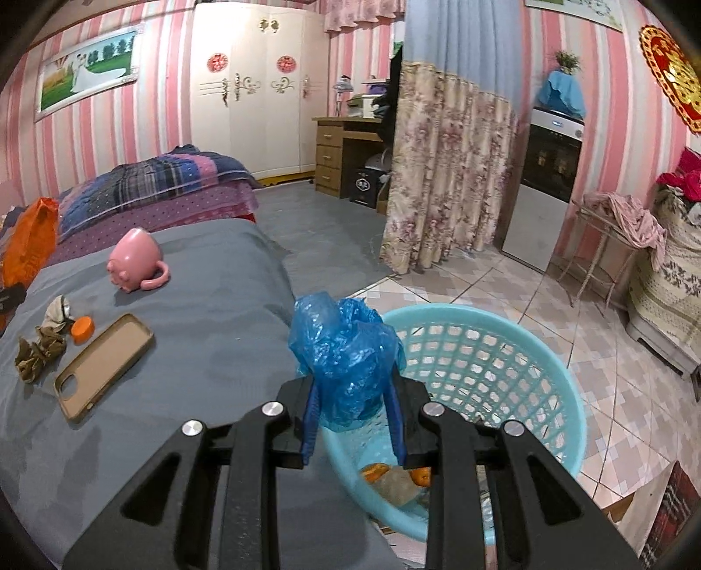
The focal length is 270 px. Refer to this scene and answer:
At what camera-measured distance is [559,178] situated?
115.3cm

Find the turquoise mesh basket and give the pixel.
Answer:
(503, 351)

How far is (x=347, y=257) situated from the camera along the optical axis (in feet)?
4.673

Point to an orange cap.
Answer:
(83,329)

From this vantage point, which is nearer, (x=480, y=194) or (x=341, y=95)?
(x=480, y=194)

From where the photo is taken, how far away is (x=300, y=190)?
8.299 feet

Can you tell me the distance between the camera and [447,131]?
35.99 inches

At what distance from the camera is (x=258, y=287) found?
321 millimetres

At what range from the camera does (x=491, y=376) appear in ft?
0.986

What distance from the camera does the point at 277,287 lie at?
36.0cm

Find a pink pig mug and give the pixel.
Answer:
(133,260)

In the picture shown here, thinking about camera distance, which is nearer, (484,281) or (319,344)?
(319,344)

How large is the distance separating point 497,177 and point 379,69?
1770mm

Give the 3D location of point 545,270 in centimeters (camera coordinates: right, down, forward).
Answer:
(124.4, -11.3, 141.1)

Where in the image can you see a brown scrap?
(37, 354)

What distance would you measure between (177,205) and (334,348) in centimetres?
127.5

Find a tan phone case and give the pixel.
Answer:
(103, 366)

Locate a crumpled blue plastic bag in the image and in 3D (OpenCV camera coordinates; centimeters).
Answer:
(345, 351), at (-0.2, 2.3, 9.6)

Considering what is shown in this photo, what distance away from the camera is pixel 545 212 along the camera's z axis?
127.8 cm

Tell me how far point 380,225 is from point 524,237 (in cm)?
98.3

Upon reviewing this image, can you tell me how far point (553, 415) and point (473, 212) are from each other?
130.3 centimetres

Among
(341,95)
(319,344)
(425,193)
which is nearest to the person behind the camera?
(319,344)

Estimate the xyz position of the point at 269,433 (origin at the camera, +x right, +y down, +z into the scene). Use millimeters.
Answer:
(-23, 41, 65)
